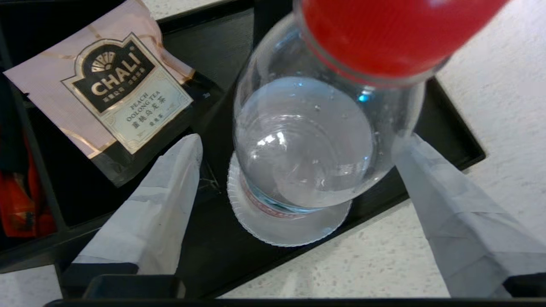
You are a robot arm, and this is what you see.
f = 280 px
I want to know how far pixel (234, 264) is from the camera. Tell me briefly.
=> Pixel (234, 264) lies at roughly 8.8 in from the camera.
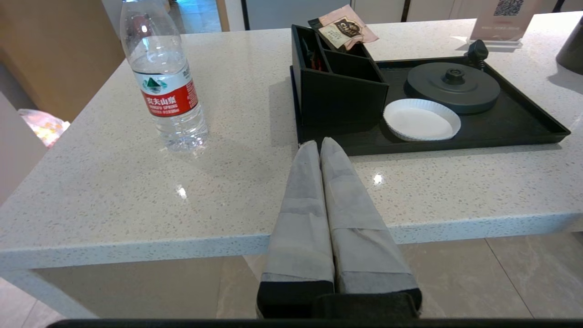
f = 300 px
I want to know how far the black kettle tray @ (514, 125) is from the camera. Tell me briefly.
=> The black kettle tray @ (514, 125) lies at roughly 16.7 in from the camera.
